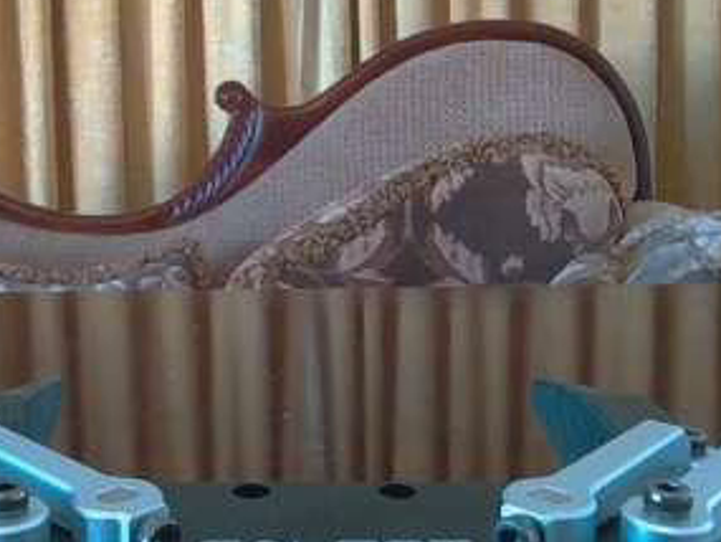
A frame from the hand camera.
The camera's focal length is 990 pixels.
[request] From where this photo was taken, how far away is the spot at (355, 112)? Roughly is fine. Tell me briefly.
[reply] 194 cm.
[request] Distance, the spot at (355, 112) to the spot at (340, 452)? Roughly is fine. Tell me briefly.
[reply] roughly 152 cm
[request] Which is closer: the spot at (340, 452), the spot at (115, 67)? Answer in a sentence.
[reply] Pretty sure it's the spot at (340, 452).
